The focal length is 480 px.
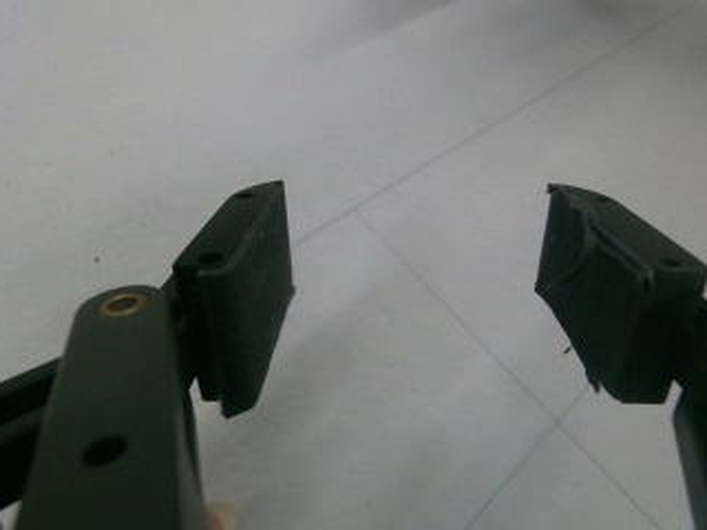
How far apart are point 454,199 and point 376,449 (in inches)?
3.60

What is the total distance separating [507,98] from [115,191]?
0.157m

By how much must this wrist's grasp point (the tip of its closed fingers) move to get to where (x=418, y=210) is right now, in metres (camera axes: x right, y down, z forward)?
(0.011, -0.015, 0.062)

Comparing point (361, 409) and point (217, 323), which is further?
point (361, 409)

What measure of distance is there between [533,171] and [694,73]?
5.03 inches

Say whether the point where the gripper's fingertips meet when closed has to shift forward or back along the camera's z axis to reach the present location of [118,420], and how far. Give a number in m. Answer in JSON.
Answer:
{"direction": "back", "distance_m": 0.048}

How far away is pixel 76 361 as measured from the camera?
0.069 metres

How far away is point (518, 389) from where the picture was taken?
140 mm

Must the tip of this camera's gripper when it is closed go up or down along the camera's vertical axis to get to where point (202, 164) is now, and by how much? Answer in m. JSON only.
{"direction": "up", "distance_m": 0.030}

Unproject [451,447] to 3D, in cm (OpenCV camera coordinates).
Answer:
(2.7, 5.0, 12.9)

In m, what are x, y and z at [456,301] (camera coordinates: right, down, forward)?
(0.033, 0.012, 0.152)

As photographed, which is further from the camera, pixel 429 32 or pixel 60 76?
pixel 429 32

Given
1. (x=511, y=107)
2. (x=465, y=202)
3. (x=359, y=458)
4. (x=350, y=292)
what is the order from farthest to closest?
(x=511, y=107) > (x=465, y=202) > (x=350, y=292) > (x=359, y=458)

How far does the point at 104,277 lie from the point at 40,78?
0.088m

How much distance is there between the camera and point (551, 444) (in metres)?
0.133

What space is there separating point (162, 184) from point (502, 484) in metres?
0.139

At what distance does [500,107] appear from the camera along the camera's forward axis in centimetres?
20.1

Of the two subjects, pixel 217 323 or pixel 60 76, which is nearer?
pixel 217 323

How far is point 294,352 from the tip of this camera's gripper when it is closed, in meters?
0.052

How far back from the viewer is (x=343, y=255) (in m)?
0.157

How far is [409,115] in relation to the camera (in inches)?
7.57

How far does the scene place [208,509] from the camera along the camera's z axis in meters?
0.116

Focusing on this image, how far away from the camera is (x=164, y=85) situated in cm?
18.5

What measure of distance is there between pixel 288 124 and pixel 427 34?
0.089 metres

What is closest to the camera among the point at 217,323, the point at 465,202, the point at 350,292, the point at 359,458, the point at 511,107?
the point at 217,323

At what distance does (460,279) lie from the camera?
0.157 m

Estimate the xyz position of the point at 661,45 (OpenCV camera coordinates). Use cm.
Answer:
(16.2, -11.6, 24.0)
